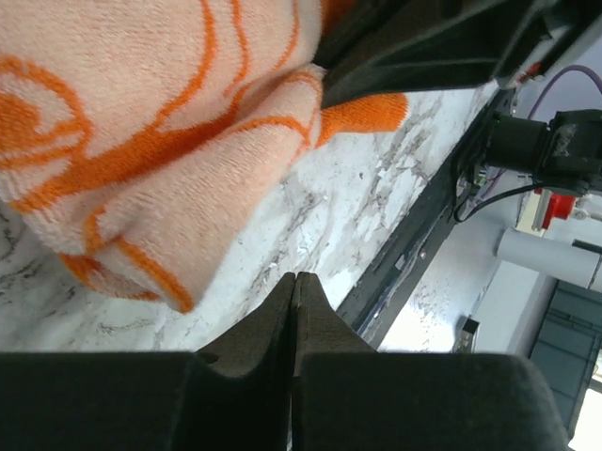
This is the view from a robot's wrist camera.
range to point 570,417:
196 cm
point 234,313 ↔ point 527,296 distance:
261 cm
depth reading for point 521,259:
84 cm
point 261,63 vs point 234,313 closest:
Point 261,63
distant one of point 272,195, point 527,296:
Point 527,296
